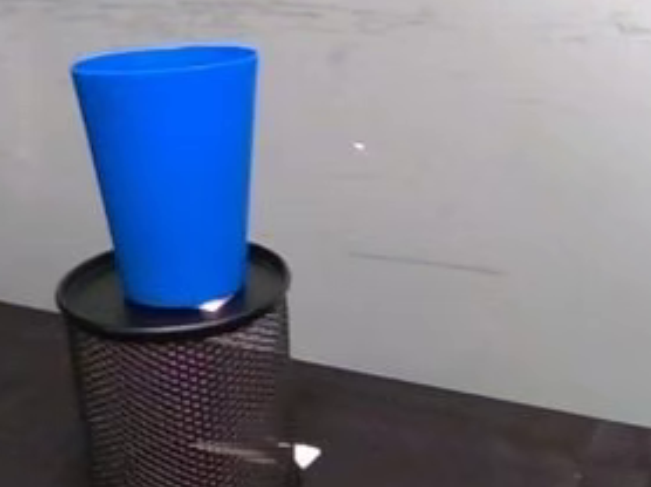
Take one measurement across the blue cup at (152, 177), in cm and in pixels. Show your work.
True size ~ 5.2 cm
Edge pixels: (97, 177), (251, 177)
Size in pixels = 251 - 97 = 154 px
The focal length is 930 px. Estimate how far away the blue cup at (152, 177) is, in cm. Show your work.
Depth = focal length * true size / size in pixels = 930 * 5.2 / 154 = 31.4 cm
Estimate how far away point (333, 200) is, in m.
0.75
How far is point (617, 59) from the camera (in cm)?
60.6
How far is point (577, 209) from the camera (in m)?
0.65
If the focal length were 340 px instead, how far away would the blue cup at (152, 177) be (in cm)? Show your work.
Depth = focal length * true size / size in pixels = 340 * 5.2 / 154 = 11.5 cm
